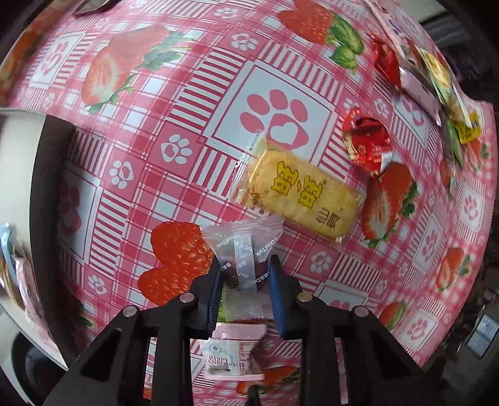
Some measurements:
Measure the width of the yellow rice cracker near column 297, row 190 from the image.
(A) 0.9 in
(B) 3.5 in
(C) 1.4 in
(D) 2.2 in
C
How far off is the bench near column 199, row 102 from whoever took this picture?
(A) 2.3 in
(B) 4.0 in
B
In this picture, how far from the camera is the yellow rice cracker near column 297, row 190?
(A) 4.2 in
(B) 2.9 in
A
